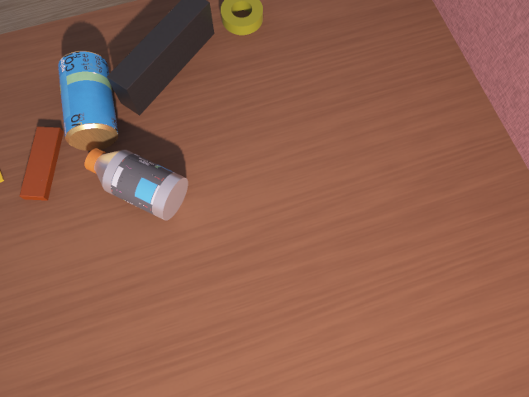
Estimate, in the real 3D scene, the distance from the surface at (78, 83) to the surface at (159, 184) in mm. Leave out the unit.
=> 181
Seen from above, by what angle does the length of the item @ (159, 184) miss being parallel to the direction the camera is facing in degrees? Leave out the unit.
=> 63
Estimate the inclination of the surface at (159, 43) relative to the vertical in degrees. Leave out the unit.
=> 90
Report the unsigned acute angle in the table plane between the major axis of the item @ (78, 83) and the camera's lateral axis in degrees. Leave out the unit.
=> 77
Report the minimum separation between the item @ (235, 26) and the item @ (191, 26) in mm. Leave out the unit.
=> 20
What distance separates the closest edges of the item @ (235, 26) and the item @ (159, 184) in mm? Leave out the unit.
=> 251
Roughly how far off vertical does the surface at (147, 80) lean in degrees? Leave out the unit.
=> 0
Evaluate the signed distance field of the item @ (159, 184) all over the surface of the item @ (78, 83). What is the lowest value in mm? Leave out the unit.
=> 14
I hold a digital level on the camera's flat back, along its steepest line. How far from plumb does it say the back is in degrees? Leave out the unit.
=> 70
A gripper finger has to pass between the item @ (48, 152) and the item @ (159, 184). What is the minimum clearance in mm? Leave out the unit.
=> 56
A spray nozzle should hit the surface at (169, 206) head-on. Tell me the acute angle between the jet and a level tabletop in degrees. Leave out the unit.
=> 0
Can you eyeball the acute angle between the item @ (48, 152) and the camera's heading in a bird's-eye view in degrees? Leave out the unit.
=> 4
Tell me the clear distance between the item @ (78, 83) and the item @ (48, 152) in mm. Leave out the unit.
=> 18
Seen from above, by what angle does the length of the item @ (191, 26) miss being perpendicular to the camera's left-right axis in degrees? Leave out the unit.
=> 36
